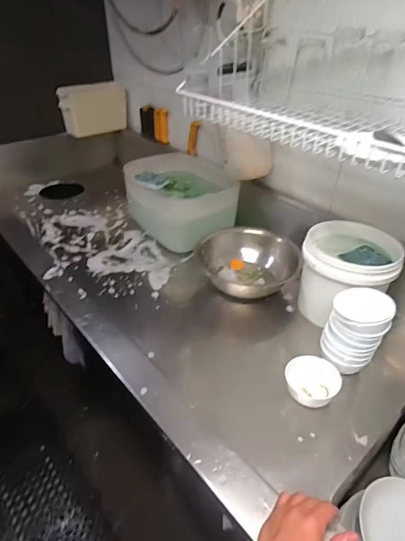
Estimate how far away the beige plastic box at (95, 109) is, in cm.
158.3
